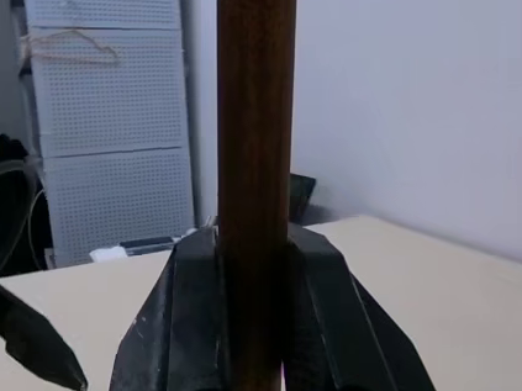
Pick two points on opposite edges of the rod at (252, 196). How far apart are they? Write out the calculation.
Real size ≈ 1.1 cm
Endpoints: (219, 196), (288, 196)
Apparent size = 288 − 219 = 69 px
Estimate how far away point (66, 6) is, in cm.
107.4
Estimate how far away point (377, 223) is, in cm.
76.8
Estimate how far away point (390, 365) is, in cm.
6.3
